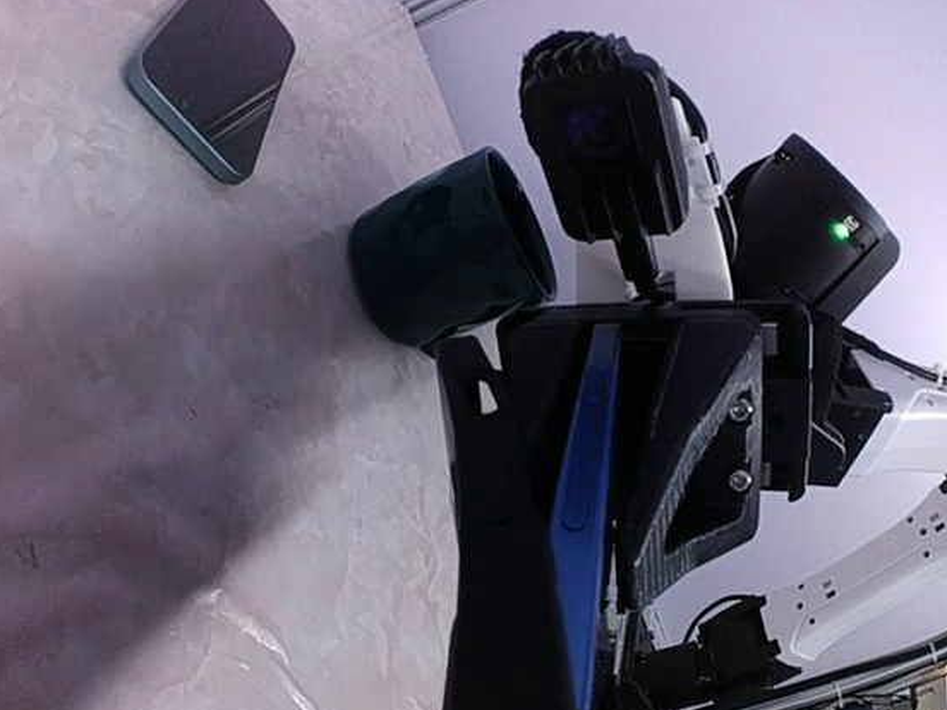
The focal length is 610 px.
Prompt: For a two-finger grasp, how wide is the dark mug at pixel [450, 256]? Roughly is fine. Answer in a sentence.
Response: I'd estimate 8cm.

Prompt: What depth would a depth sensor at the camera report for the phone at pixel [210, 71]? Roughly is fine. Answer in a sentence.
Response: The depth is 20cm.

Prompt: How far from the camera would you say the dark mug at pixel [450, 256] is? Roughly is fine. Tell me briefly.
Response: Roughly 28cm.

